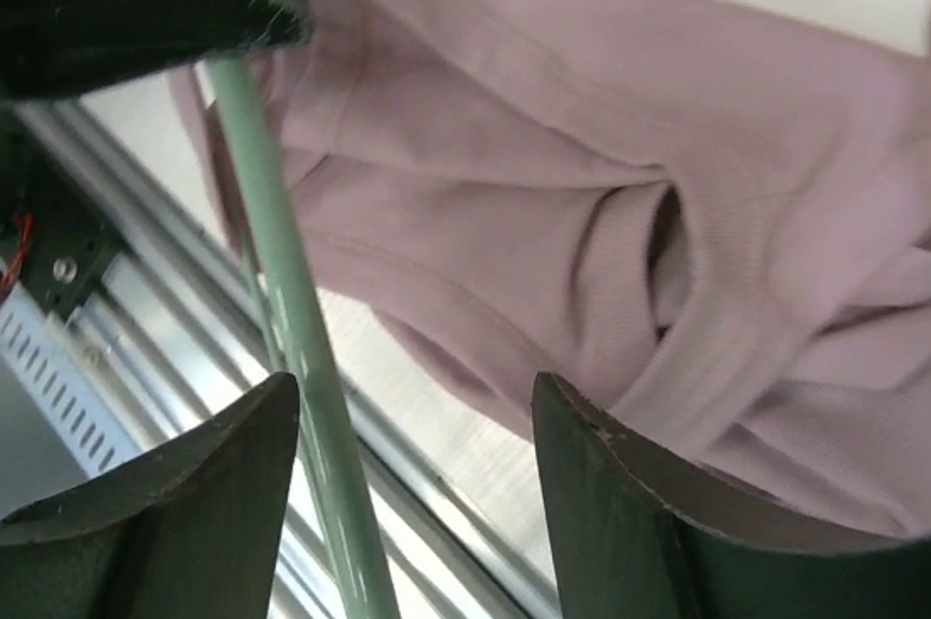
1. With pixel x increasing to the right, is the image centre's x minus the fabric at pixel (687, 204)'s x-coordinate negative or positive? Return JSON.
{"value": "negative"}
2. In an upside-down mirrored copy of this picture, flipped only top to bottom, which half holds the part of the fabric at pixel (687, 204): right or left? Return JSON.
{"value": "right"}
